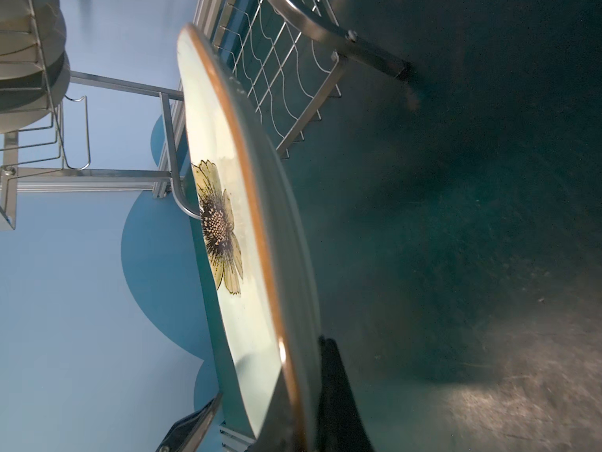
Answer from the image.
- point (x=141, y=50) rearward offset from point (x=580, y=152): 34 centimetres.
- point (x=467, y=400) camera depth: 23 centimetres.
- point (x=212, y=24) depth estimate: 47 centimetres.
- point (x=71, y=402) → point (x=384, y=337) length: 76 centimetres.
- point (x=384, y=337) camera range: 30 centimetres.
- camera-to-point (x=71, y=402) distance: 63 centimetres.
